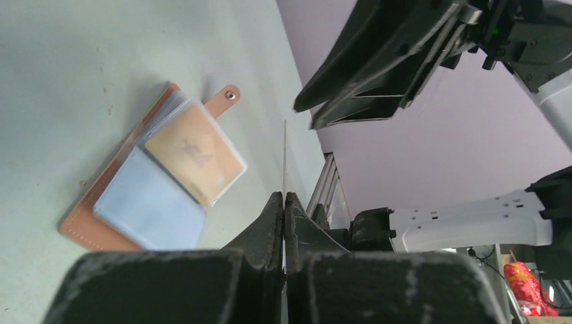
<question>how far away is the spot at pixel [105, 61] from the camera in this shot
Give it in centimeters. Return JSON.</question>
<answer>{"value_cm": 21.7}</answer>
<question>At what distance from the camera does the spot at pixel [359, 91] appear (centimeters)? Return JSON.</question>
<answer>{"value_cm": 21.4}</answer>
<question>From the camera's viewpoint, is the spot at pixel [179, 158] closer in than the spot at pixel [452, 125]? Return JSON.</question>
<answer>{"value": true}</answer>
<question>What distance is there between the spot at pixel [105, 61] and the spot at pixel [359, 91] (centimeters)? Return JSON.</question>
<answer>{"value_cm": 19.3}</answer>
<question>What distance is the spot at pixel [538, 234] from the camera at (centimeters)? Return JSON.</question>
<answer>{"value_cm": 36.1}</answer>
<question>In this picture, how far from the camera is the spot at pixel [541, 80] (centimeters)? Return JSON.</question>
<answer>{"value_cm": 25.9}</answer>
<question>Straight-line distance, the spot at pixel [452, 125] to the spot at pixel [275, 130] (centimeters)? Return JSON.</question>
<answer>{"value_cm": 44.0}</answer>
